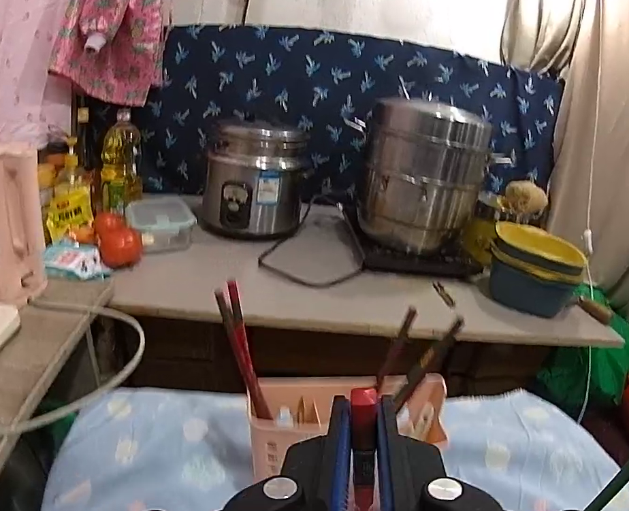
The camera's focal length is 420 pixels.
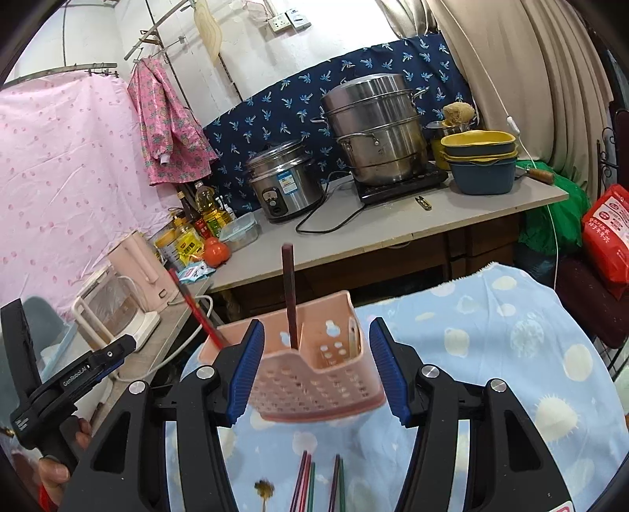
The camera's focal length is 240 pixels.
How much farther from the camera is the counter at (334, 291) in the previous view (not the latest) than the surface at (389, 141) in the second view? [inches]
8.2 inches
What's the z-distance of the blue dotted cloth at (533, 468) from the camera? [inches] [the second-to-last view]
16.4 inches
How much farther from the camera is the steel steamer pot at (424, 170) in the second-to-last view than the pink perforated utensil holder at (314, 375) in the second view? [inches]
23.2 inches
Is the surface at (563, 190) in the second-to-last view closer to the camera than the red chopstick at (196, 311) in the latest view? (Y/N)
N
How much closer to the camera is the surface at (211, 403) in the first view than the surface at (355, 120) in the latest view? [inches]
3.4 inches
